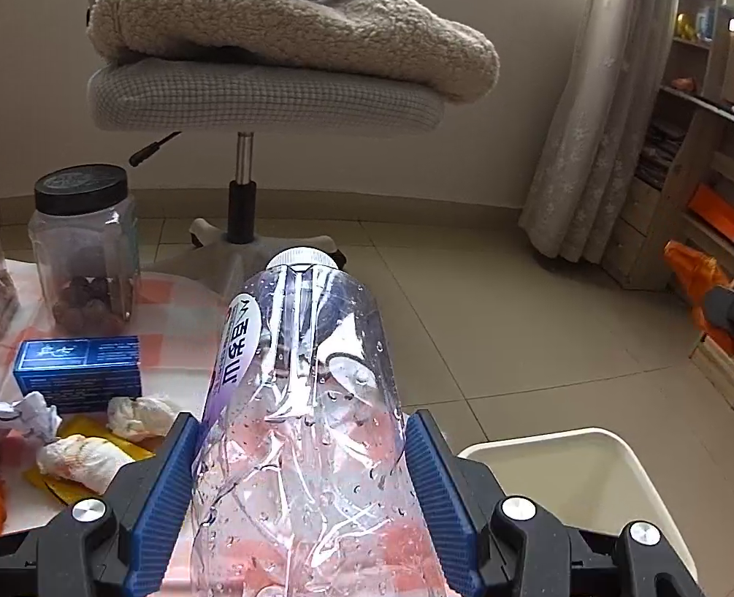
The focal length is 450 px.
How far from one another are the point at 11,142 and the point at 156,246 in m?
0.56

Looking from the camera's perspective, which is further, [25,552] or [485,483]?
[485,483]

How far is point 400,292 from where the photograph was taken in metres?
1.09

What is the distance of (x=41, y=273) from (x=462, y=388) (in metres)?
0.73

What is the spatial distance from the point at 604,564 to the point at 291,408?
3.19 inches

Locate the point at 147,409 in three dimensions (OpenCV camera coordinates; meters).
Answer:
(-0.161, 0.083, 0.298)

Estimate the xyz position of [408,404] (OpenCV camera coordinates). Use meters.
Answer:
(0.076, 0.186, 0.780)

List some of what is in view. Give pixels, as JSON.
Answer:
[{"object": "crumpled clear plastic bottle", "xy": [313, 486]}]

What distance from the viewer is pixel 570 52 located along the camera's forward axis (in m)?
1.27

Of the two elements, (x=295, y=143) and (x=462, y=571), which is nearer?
(x=462, y=571)

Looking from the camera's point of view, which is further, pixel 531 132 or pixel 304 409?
pixel 531 132

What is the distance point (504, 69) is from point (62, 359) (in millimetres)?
1420

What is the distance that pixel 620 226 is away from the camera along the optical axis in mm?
1395

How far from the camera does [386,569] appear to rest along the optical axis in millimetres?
88

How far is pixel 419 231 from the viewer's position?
1428mm

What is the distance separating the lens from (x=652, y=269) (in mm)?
1402

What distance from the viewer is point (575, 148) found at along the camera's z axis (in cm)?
118.8

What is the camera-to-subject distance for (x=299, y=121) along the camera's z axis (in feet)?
1.55
